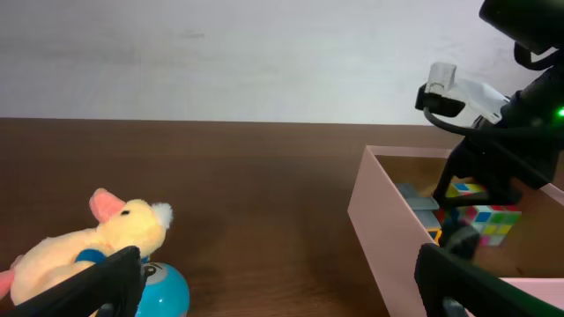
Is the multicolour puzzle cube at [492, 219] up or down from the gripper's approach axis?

down

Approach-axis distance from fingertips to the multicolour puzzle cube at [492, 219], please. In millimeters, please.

202 millimeters

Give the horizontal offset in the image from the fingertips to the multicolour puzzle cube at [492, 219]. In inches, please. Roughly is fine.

right by 10 inches

